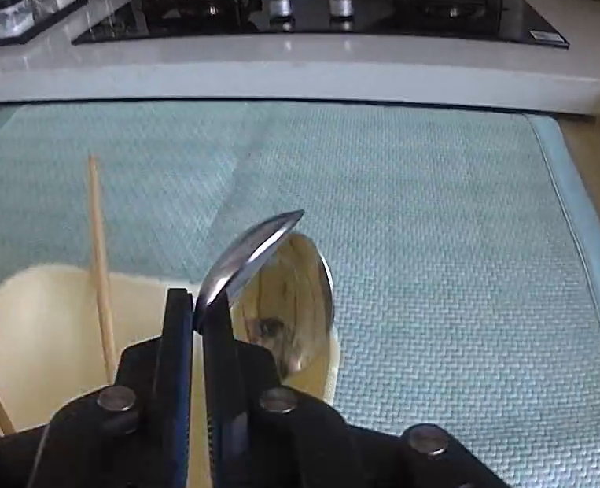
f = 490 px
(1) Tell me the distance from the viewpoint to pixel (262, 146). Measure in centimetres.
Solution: 51.3cm
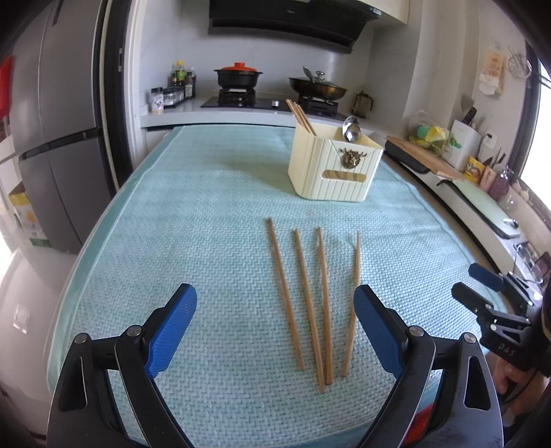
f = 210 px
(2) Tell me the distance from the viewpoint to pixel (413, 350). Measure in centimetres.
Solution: 5.6cm
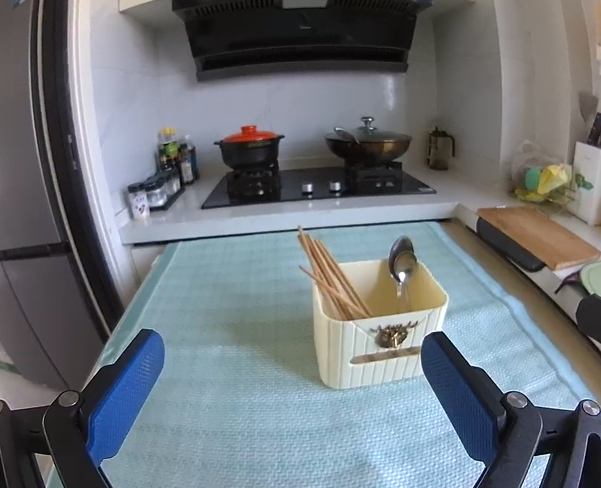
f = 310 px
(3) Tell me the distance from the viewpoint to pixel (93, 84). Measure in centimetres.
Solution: 62.5cm
